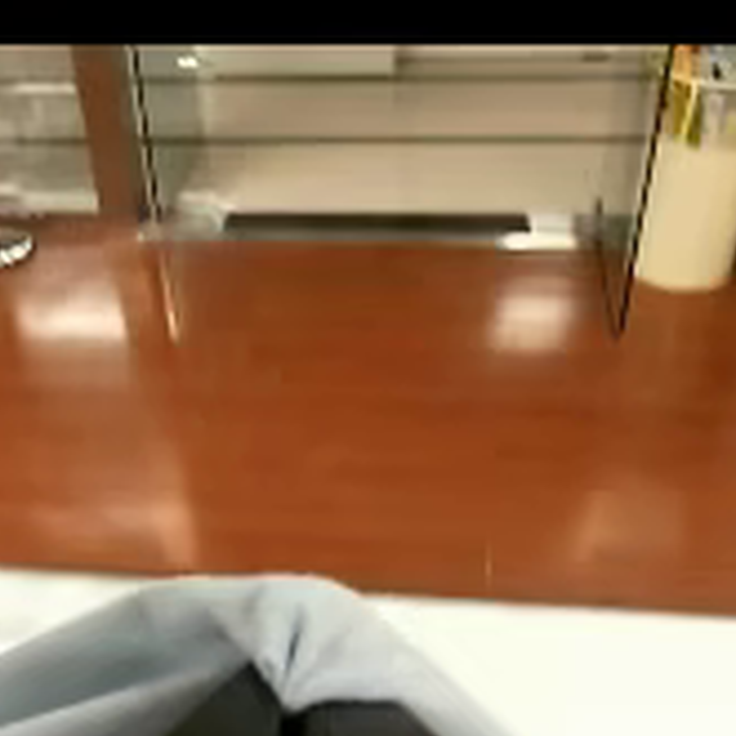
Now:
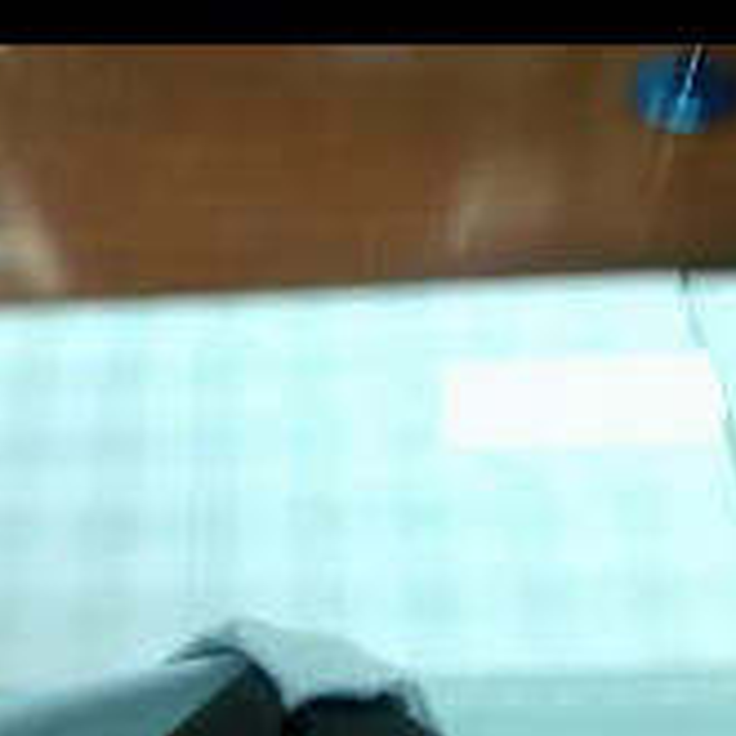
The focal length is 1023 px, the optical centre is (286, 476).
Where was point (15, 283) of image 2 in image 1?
[156, 554]
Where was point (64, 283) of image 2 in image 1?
[200, 559]
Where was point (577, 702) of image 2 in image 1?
out of view
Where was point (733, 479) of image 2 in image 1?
out of view
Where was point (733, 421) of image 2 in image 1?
out of view
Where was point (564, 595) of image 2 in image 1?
out of view
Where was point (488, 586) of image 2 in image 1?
out of view
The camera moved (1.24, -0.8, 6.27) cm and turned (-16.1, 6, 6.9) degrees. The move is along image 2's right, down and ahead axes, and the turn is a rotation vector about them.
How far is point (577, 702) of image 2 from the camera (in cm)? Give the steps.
Same point in image 1: out of view, so can't triangulate
Depth by eye ≈ 66.6 cm
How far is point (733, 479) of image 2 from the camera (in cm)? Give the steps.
Same point in image 1: out of view, so can't triangulate
Depth by eye ≈ 75.7 cm
